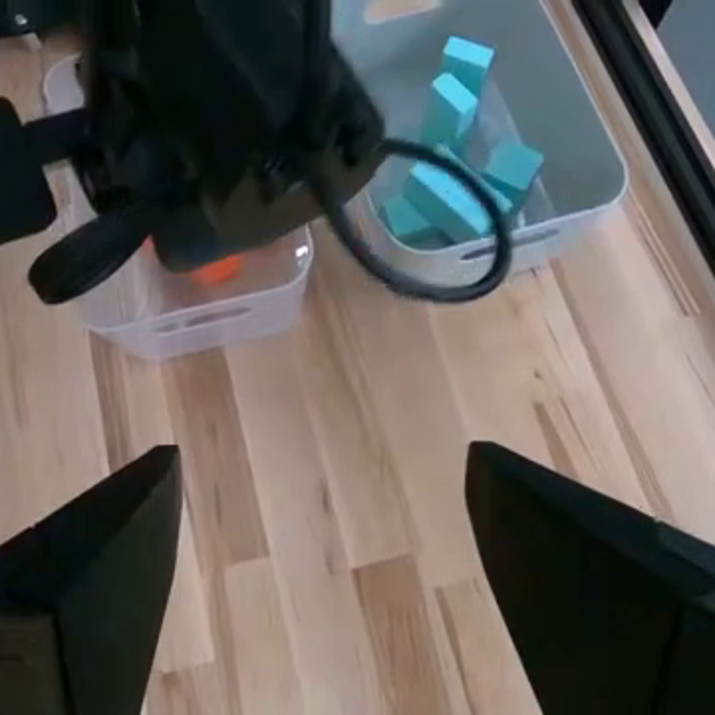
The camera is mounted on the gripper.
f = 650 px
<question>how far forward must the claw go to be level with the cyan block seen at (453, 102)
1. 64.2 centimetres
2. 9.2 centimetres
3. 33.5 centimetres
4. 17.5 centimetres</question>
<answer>3.</answer>
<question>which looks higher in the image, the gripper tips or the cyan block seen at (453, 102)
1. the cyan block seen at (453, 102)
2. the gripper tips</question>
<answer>1.</answer>
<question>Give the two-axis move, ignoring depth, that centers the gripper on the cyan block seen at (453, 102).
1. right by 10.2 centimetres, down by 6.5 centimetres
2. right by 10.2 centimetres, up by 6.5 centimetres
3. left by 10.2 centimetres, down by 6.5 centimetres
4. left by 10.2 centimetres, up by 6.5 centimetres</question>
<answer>2.</answer>
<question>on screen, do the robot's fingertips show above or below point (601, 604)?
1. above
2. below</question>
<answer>1.</answer>
